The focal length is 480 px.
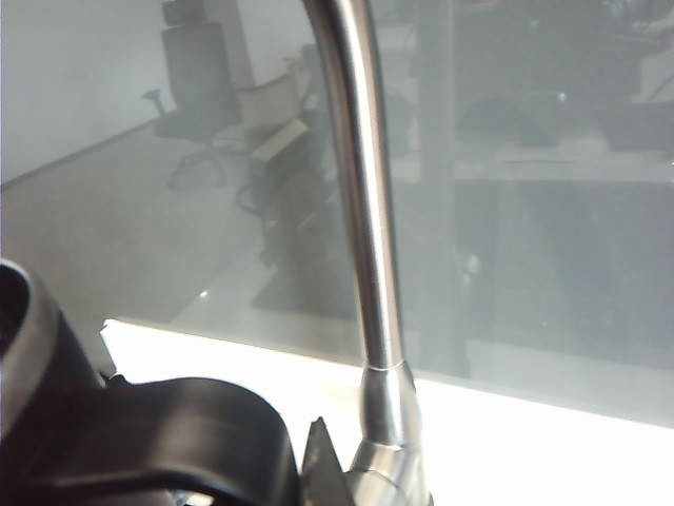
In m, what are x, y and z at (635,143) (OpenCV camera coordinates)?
(0.146, -0.054, 0.241)

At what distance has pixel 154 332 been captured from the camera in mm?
475

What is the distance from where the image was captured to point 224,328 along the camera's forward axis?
16.77 inches

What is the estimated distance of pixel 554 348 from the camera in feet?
1.037

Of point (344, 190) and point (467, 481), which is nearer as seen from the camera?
point (344, 190)

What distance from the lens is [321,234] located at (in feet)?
1.103

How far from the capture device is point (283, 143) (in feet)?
1.008

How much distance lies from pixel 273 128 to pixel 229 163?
0.048 m

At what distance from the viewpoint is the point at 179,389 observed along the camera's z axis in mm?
68

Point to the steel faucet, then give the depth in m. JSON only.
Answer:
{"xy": [363, 211], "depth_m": 0.229}

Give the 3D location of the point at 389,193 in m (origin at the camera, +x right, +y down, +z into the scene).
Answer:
(0.022, -0.028, 0.233)

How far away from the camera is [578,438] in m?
0.323

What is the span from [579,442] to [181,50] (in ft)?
1.179

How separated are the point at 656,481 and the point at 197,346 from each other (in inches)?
14.87

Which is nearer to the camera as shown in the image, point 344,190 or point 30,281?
point 30,281

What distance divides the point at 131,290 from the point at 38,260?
10.8 centimetres

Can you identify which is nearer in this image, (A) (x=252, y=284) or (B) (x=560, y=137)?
(B) (x=560, y=137)

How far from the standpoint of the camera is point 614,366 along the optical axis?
0.308 meters
